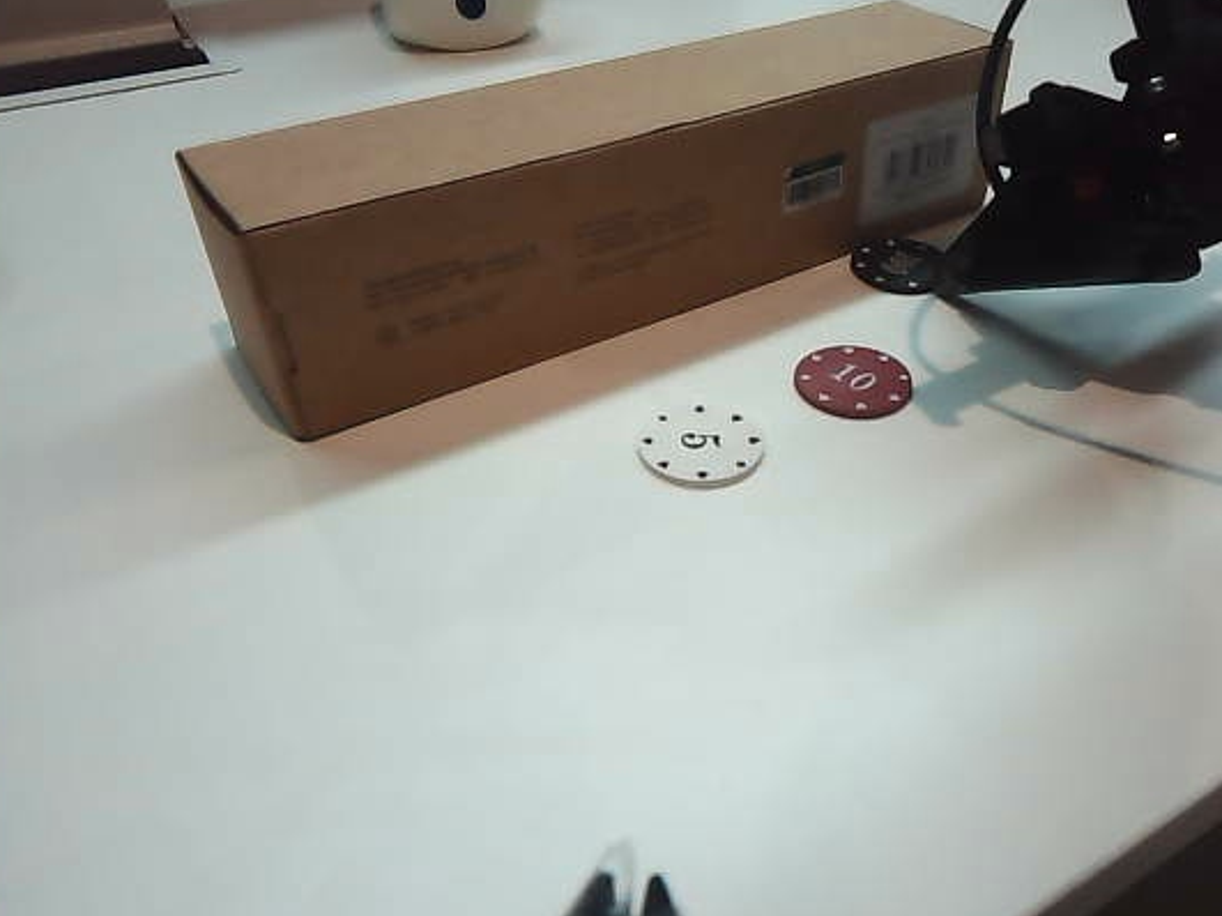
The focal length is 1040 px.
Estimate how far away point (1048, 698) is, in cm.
24.6
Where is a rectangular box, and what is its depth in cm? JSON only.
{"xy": [408, 254], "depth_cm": 29.9}
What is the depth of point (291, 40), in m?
0.58
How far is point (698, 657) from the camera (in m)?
0.25
